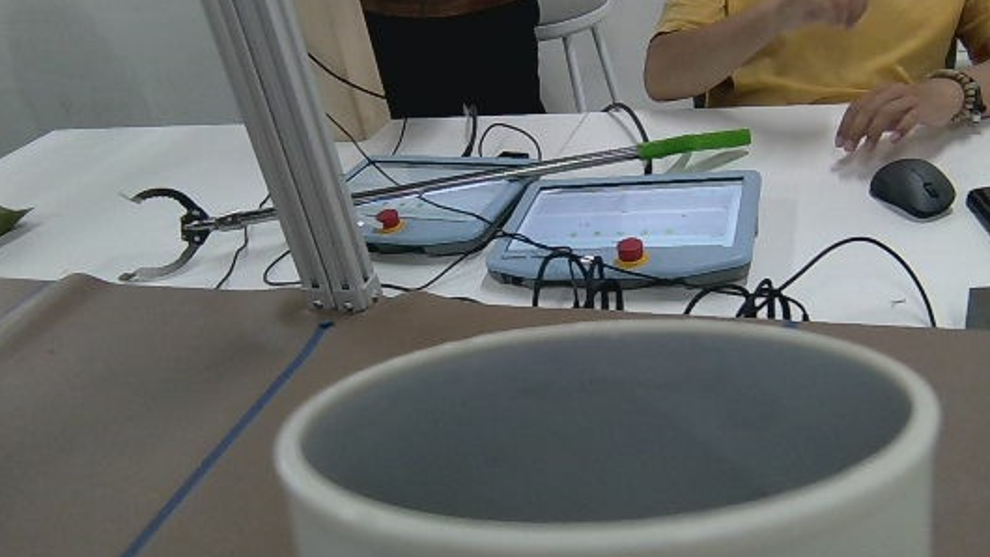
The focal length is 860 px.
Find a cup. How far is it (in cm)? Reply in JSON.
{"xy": [624, 529], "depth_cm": 8.8}
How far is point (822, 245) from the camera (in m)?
0.951
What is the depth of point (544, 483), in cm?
15.4
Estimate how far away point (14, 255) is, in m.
1.296
